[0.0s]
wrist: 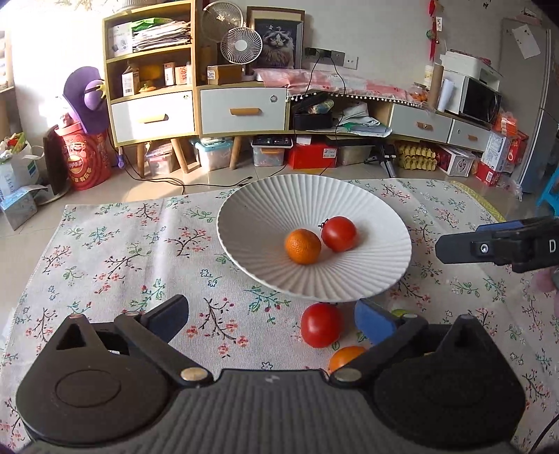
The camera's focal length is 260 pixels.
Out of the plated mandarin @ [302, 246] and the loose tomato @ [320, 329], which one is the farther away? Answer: Looks like the plated mandarin.
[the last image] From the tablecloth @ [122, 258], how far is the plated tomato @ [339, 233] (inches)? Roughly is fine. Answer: roughly 10 inches
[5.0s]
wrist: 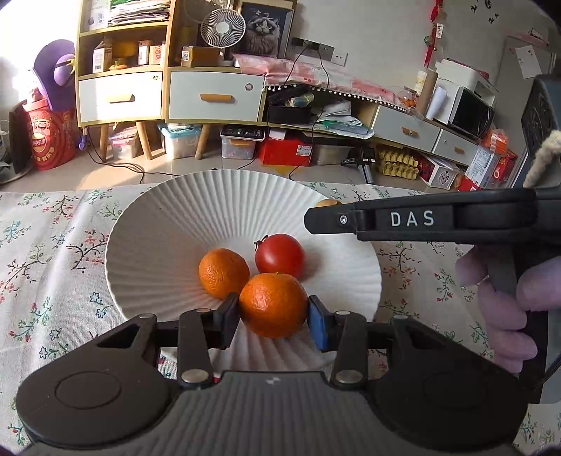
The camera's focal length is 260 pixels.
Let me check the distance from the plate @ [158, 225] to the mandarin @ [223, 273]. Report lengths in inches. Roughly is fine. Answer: approx 3 inches
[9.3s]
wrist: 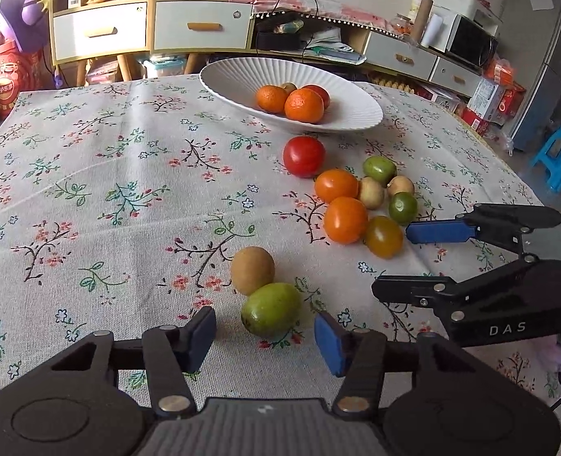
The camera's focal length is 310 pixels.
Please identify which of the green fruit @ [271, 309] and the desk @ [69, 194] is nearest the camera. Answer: Looks like the green fruit.
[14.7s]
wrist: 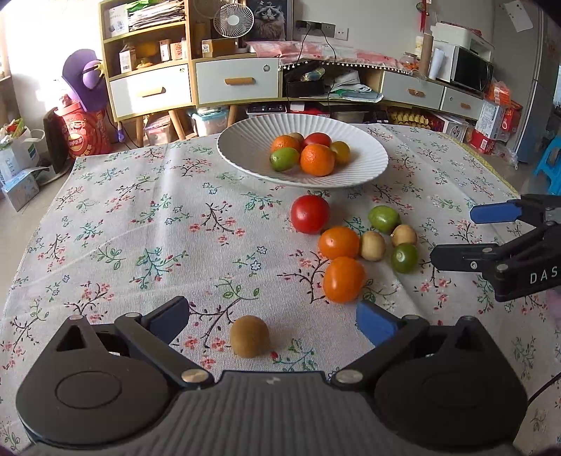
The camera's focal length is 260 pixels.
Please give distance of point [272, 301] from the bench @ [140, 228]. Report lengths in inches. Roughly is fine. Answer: Best guess: 6 inches.
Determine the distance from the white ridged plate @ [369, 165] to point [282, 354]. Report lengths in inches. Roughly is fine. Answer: About 9 inches.
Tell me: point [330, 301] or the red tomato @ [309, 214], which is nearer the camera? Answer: Point [330, 301] is nearer.
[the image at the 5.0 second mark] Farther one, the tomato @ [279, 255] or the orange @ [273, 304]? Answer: My answer is the tomato.
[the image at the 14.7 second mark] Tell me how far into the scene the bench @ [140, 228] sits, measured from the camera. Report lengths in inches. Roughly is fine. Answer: The bench @ [140, 228] sits about 10 inches away.
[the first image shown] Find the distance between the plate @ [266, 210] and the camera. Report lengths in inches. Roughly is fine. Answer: 12 inches.
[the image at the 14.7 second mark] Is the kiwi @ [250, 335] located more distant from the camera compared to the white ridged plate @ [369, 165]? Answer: nope
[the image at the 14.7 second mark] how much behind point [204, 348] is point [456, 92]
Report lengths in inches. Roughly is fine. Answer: I'd say 37 inches.
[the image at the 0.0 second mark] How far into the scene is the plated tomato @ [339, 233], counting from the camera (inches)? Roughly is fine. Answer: That's 11 inches.
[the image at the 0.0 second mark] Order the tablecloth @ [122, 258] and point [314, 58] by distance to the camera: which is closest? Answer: Closer: the tablecloth @ [122, 258]
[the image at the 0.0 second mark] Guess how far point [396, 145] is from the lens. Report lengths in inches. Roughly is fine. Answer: Point [396, 145] sits about 49 inches away.
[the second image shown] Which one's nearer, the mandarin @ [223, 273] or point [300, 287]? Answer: Point [300, 287] is in front.
